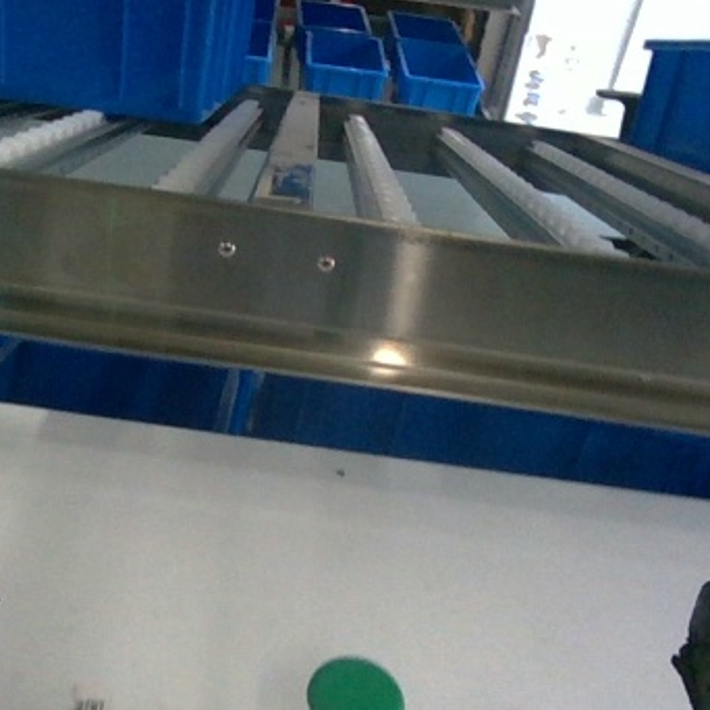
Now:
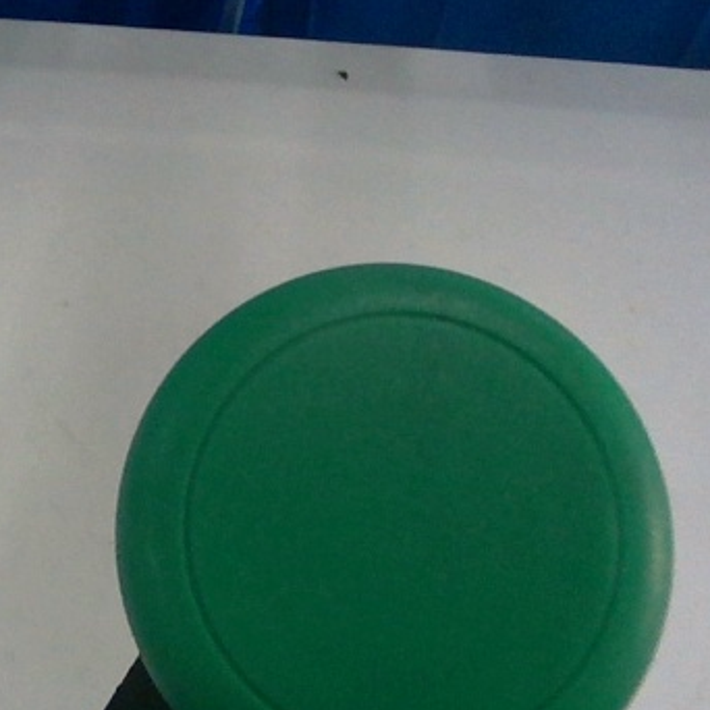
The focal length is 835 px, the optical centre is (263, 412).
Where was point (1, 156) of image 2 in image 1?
[107, 512]
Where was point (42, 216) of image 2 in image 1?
[138, 555]
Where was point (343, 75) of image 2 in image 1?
[341, 473]
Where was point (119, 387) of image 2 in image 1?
[196, 677]
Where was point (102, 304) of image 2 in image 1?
[182, 618]
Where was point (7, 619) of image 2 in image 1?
out of view
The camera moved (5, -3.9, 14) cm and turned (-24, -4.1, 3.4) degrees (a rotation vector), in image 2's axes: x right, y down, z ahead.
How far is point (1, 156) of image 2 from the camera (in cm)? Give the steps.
In image 1: (107, 512)
Lens distortion: small
With the camera's turn undone = (107, 512) rotated by (24, 4.1, -3.4) degrees = (160, 163)
Parallax in x = 160 - 1 = 159 px
Pixels from centre = 160 - 263 = -103 px
Depth = (focal length · move right - pixels from centre · move ahead) / parallax = (835 · 5 - (-103) · 14) / 159 = (4175 - (-1442)) / 159 = 5617 / 159 = 35.3 cm
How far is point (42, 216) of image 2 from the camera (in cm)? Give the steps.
In image 1: (138, 555)
Lens distortion: small
With the camera's turn undone = (138, 555) rotated by (24, 4.1, -3.4) degrees = (196, 205)
Parallax in x = 196 - 42 = 154 px
Pixels from centre = 196 - 263 = -67 px
Depth = (focal length · move right - pixels from centre · move ahead) / parallax = (835 · 5 - (-67) · 14) / 154 = (4175 - (-938)) / 154 = 5113 / 154 = 33.2 cm
